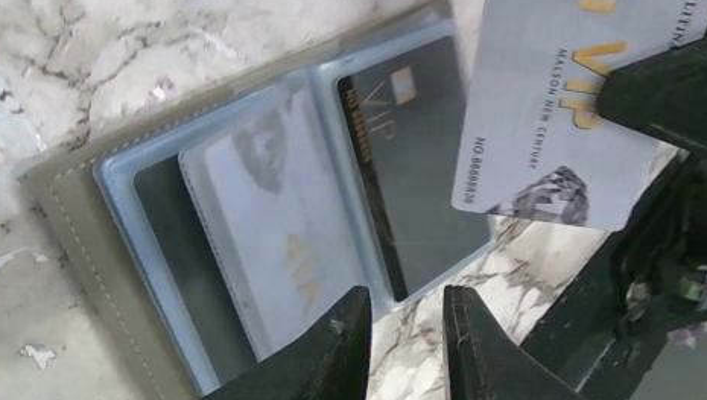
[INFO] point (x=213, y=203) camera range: 17.0cm.
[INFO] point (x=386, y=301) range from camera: 24.0cm.
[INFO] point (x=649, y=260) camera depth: 39.6cm.
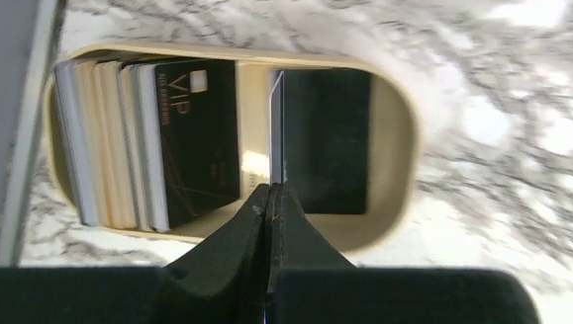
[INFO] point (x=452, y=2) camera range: 22.2cm.
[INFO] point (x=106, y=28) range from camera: 24.4cm.
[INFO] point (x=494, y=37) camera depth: 22.6cm.
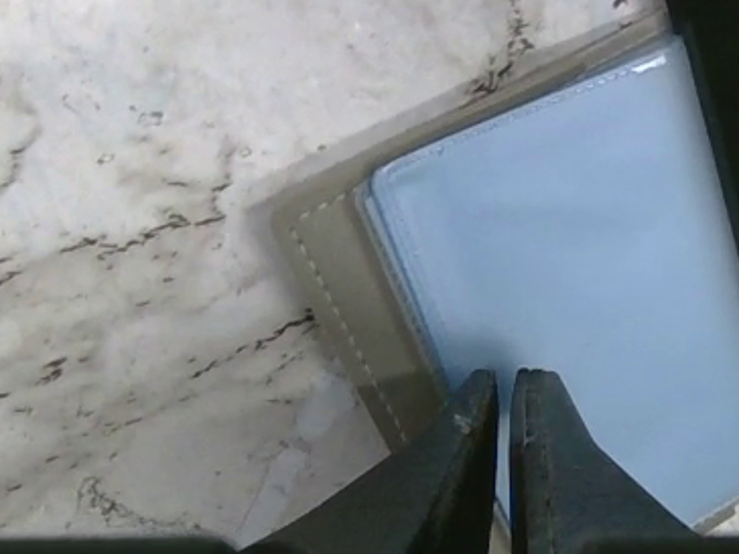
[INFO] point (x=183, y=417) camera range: 15.0cm.
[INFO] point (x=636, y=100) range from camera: 14.9cm.
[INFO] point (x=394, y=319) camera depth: 15.3cm.
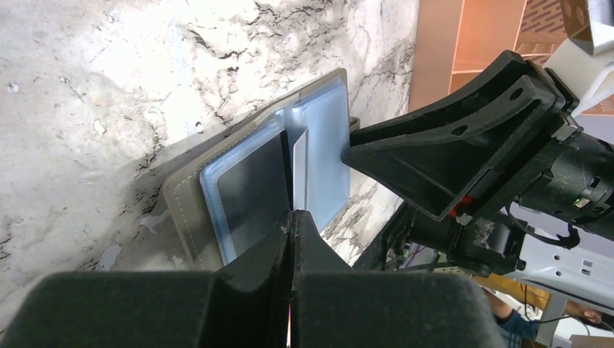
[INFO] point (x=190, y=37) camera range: 12.5cm.
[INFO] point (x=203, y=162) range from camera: 12.9cm.
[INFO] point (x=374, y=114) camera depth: 29.2cm.
